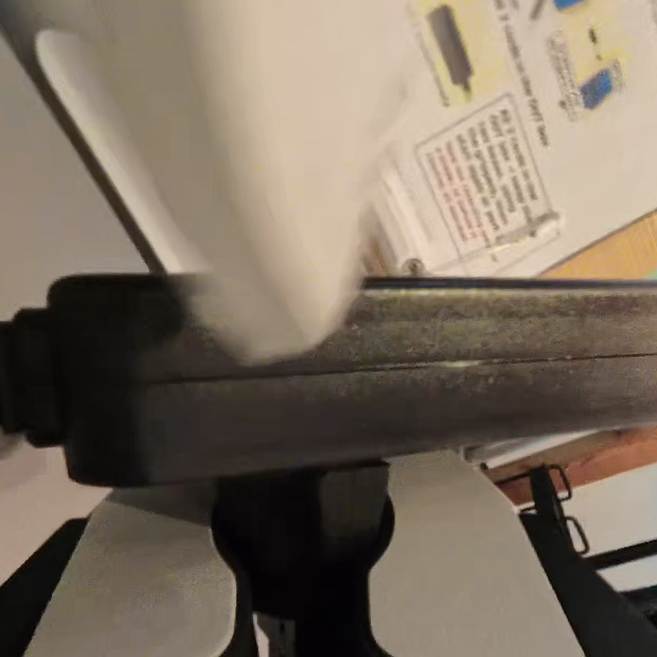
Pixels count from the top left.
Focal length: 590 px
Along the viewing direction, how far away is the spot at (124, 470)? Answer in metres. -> 0.065 metres
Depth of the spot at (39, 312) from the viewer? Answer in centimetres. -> 6.9 centimetres
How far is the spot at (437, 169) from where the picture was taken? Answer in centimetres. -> 34.4 centimetres
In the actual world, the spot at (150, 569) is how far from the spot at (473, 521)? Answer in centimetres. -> 5.0 centimetres
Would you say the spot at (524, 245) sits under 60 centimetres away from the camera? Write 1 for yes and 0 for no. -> 1
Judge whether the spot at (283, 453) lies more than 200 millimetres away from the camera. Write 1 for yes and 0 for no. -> 0
